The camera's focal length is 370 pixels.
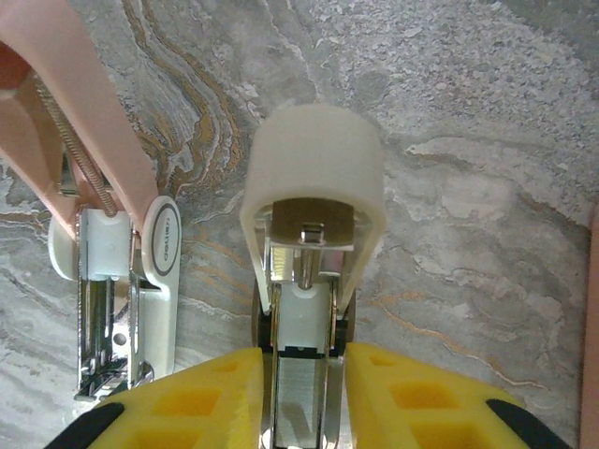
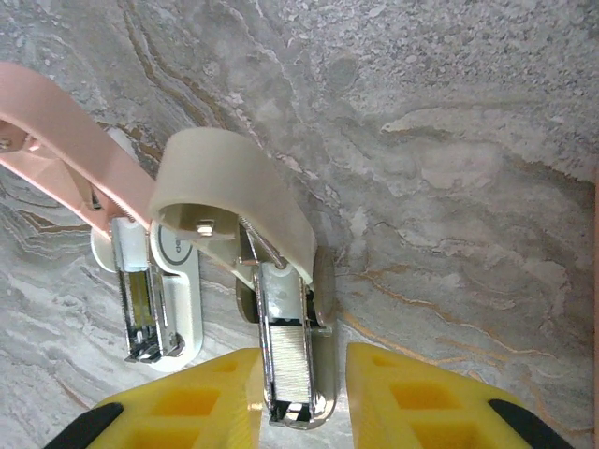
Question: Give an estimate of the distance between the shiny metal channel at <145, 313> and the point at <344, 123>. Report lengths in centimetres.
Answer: That's roughly 9.9 centimetres.

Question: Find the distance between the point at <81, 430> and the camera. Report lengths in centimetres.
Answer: Looks like 5.7 centimetres.

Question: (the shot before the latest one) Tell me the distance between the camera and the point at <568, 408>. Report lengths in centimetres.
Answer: It's 11.9 centimetres away.

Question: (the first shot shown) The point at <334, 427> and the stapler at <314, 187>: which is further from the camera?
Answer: The point at <334, 427> is farther.

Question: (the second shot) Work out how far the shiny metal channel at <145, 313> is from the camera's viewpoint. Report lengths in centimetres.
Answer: I'd estimate 13.3 centimetres.

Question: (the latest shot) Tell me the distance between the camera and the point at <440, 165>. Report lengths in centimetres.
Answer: Estimated at 12.0 centimetres.

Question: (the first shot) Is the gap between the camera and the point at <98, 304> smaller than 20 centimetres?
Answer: Yep

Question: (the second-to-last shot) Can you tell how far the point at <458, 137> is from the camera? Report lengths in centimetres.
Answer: 12.1 centimetres or so.

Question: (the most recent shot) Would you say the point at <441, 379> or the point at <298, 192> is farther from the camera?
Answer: The point at <298, 192> lies farther out.

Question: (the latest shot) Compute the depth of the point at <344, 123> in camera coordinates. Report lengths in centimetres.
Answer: About 12.7 centimetres from the camera.

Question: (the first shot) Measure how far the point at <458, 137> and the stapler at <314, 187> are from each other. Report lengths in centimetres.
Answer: Roughly 9.2 centimetres in a straight line.

